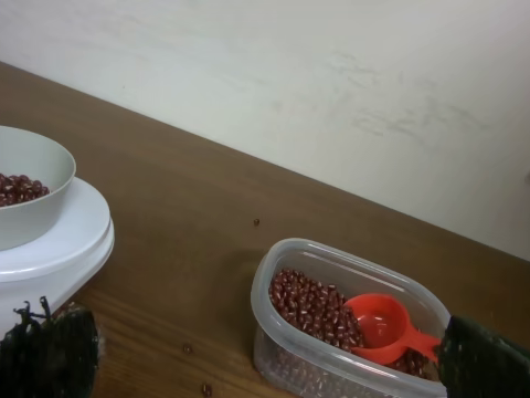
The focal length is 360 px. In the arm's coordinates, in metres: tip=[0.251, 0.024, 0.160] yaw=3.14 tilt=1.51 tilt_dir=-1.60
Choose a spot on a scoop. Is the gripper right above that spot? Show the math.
Scoop: pixel (391, 335)
Where the gripper would land: below the image
Error right in the image ≈ 0.136 m
Error up in the image ≈ 0.132 m
Image right, in the arm's axes = (cos(yaw), sin(yaw)) = (cos(3.14), sin(3.14)) = (-1.000, 0.002)
Image up, in the arm's axes = (-sin(yaw), cos(yaw)) = (-0.002, -1.000)
Move = error right × image right + error up × image up = 0.136 × (-1.000, 0.002) + 0.132 × (-0.002, -1.000) = (-0.136, -0.132) m
Target = tip + move = (0.251, 0.024) + (-0.136, -0.132) = (0.115, -0.108) m
Distance to move = √((-0.136)² + (-0.132)²) = 0.190 m
Lined up (within 0.02 m)? 0.190 ≥ 0.02, so no
